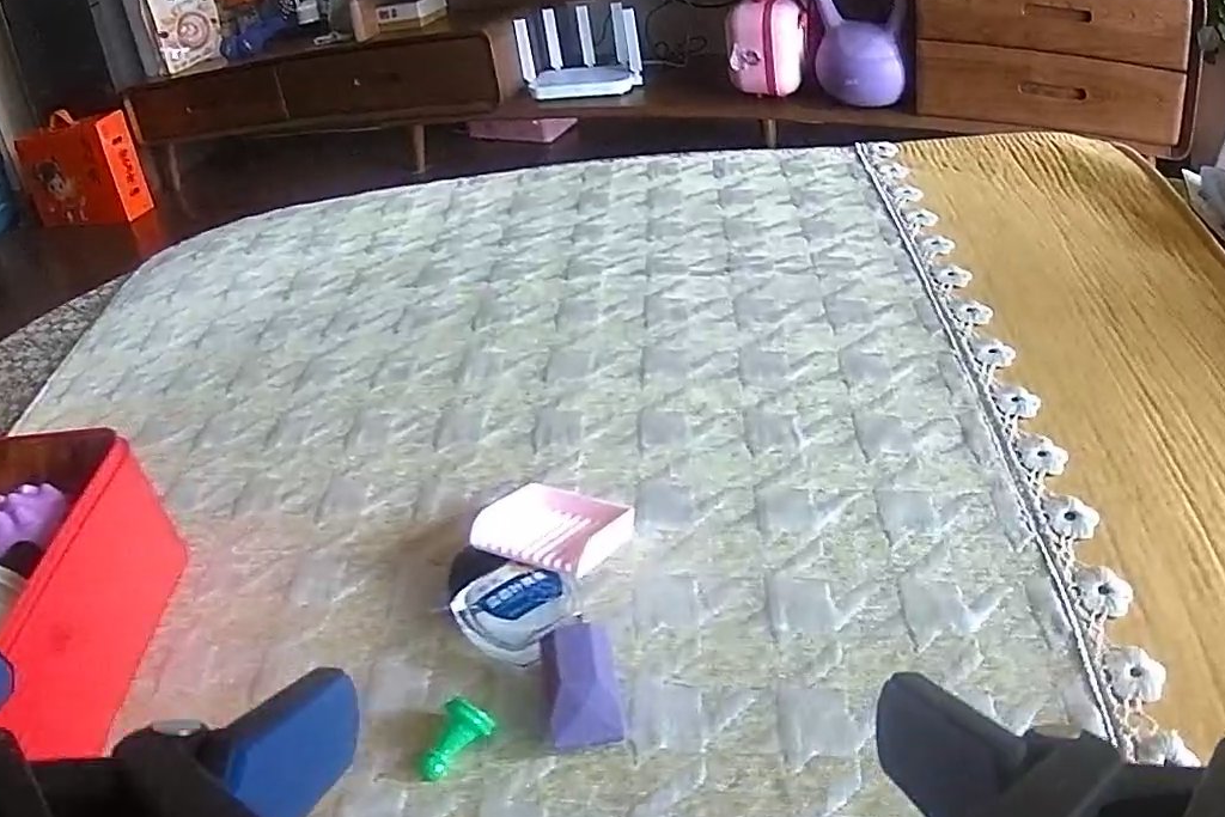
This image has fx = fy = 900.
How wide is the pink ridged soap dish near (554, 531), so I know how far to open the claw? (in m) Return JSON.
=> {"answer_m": 0.050}
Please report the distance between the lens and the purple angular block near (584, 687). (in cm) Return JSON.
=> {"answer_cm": 25.2}
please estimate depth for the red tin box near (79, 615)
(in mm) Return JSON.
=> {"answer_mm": 266}
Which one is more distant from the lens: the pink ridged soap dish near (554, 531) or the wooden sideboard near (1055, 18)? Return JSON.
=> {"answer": "wooden sideboard"}
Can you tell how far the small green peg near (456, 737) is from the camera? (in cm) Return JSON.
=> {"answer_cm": 25.1}
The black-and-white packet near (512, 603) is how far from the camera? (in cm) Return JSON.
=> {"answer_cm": 27.9}
